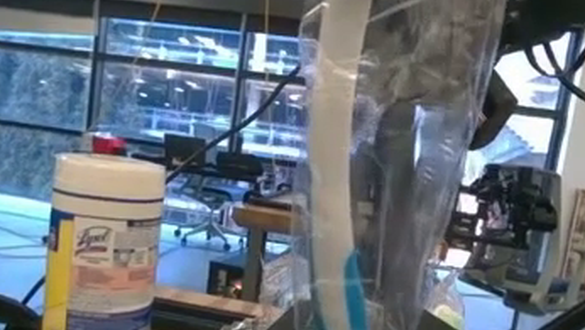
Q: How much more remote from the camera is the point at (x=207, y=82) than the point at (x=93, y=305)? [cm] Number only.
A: 456.3
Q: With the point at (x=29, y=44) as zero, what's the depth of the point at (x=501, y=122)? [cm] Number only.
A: -491.7
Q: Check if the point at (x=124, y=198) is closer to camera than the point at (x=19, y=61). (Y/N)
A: Y
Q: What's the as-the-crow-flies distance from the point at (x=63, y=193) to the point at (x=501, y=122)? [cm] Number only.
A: 38.6
